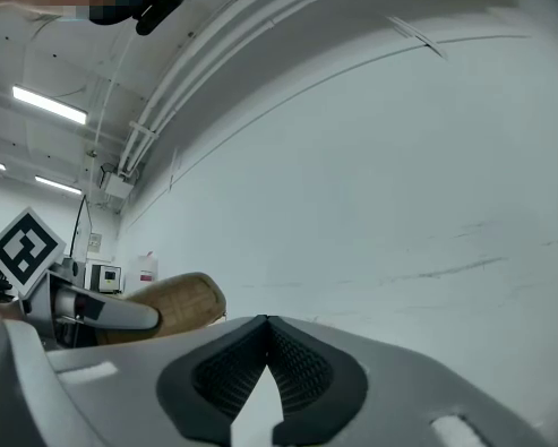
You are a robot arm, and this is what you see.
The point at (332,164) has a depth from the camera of 0.684 metres.
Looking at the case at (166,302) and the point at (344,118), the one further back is the point at (344,118).
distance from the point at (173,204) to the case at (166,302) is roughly 1.625 metres
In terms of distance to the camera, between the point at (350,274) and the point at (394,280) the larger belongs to the point at (350,274).
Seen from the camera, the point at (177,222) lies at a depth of 1.357 metres.
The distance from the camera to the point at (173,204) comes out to 1.493 metres.
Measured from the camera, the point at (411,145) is 0.521 metres away.
